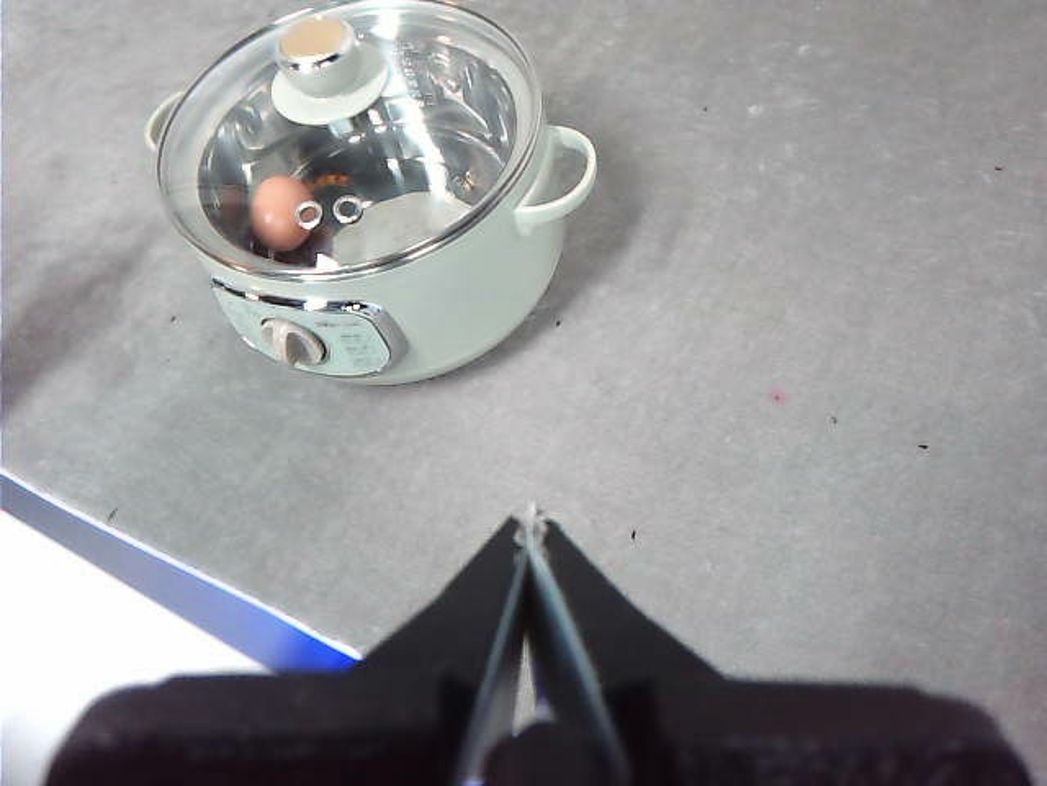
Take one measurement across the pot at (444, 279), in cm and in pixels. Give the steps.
Actual size ≈ 24.0 cm
Edge pixels: (218, 302), (536, 71)
Apparent size = √((536 − 218)² + (302 − 71)²) = 393 px
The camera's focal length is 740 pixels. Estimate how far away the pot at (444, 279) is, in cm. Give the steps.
Distance from the camera = focal length × actual size / apparent size = 740 × 24.0 / 393 = 45.2 cm
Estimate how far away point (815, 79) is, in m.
0.607
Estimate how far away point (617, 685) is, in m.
0.074
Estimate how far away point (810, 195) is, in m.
0.551
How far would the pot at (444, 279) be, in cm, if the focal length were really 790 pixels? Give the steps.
Distance from the camera = focal length × actual size / apparent size = 790 × 24.0 / 393 = 48.2 cm
